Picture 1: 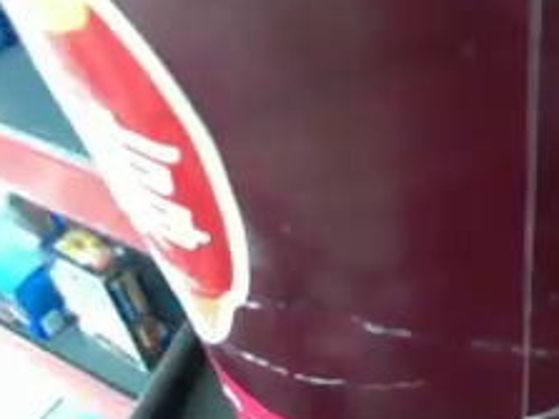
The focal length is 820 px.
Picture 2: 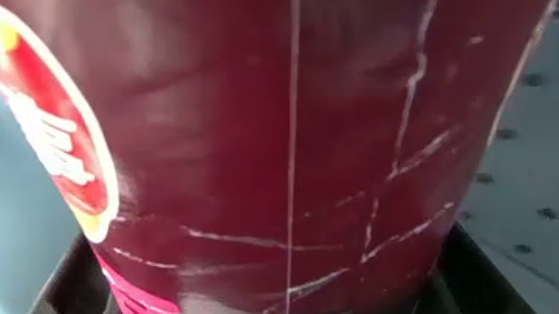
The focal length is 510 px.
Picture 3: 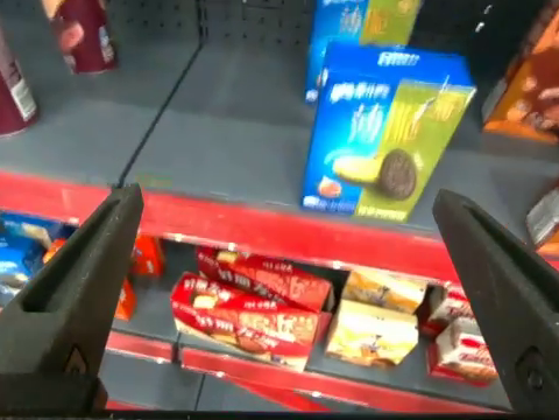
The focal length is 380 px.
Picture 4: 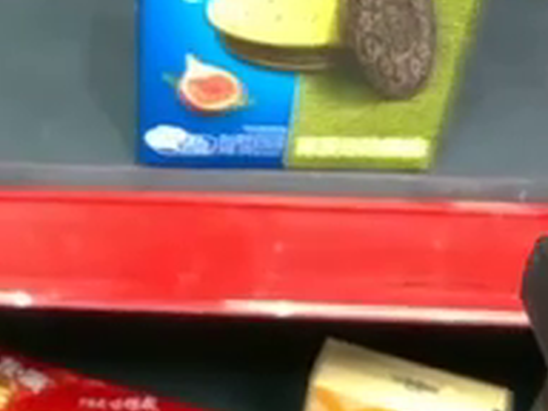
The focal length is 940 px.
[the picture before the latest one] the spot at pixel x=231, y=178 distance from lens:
0.36 m
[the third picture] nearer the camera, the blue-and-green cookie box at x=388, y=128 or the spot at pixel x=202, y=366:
The blue-and-green cookie box at x=388, y=128
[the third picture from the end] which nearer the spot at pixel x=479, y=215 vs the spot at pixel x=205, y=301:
The spot at pixel x=205, y=301
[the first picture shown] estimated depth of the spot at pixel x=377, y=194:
0.05 m
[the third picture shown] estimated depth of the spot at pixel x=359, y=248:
0.34 m
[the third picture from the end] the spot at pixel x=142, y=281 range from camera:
0.07 m
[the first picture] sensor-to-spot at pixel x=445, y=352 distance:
0.06 m
